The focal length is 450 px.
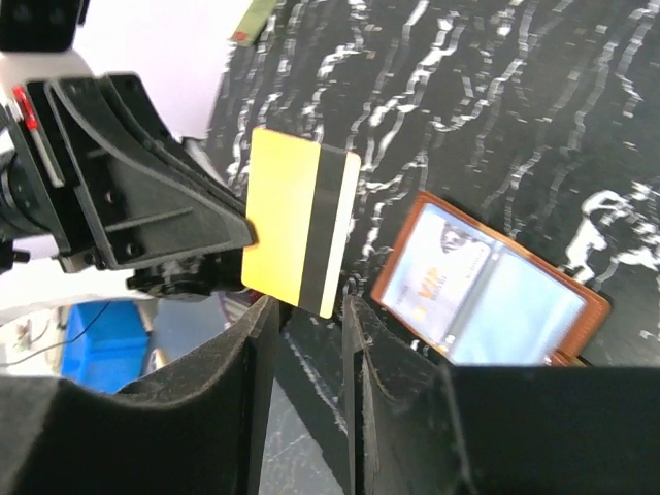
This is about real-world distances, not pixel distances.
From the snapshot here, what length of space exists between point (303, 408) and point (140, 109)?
355mm

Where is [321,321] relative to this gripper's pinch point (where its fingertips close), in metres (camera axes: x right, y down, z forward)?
(-0.002, 0.059, 0.326)

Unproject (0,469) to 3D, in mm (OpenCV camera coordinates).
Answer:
(-24, 16, 32)

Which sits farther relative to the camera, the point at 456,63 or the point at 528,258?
the point at 456,63

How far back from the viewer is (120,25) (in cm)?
62.4

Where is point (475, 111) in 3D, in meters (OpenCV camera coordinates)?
(0.111, -0.103, 0.340)

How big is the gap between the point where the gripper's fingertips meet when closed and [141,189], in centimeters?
13.0

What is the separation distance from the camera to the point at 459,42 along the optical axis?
1.162 ft

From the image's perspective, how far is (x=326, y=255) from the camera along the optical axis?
209 millimetres

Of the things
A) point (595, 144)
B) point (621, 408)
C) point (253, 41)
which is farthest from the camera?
point (253, 41)

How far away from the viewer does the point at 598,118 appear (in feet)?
0.90

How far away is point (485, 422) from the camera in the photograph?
0.108 ft

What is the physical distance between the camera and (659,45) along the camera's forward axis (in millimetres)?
251

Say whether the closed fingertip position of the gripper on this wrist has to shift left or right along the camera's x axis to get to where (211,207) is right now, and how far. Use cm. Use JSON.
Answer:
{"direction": "left", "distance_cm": 5.1}

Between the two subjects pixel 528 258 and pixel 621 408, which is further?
pixel 528 258

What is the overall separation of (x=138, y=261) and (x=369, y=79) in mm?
292

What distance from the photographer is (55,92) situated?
0.692 ft

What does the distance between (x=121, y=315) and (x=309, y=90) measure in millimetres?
608

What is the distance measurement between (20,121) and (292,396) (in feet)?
1.26

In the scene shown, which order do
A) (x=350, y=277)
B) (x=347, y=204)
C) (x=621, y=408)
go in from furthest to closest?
(x=350, y=277) > (x=347, y=204) > (x=621, y=408)

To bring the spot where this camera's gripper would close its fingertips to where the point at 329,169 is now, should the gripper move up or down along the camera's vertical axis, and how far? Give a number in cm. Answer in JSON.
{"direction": "up", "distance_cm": 5.3}

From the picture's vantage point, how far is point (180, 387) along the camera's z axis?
7.2cm

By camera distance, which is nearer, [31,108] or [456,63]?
[31,108]

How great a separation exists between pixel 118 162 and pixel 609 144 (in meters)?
0.28

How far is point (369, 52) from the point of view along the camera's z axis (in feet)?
1.42

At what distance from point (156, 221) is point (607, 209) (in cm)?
26.1

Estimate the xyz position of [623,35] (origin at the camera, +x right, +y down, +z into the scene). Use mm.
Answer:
(176, -127, 265)
